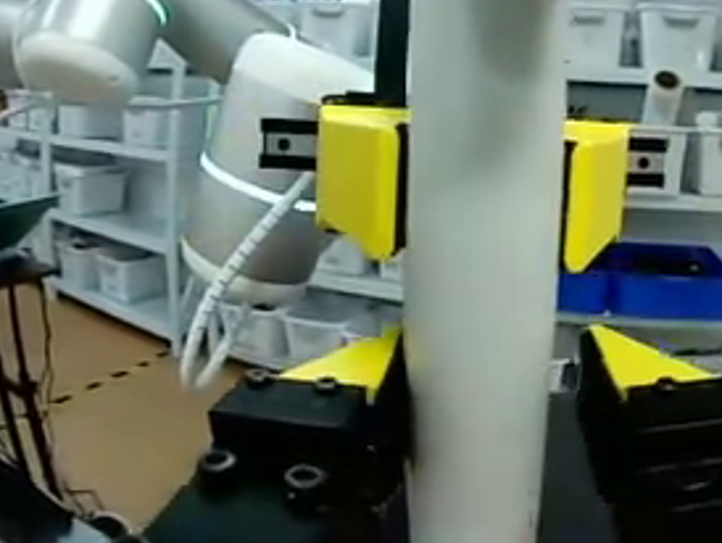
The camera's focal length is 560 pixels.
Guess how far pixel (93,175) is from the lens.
Depth: 290 cm.

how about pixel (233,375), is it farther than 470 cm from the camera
no

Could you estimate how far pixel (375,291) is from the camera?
Its depth is about 216 cm.

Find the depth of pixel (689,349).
About 199 cm from the camera.

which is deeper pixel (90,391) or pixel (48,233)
pixel (48,233)

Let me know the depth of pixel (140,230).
Around 271 cm.

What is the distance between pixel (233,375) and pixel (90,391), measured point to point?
Around 66 cm, point to point.

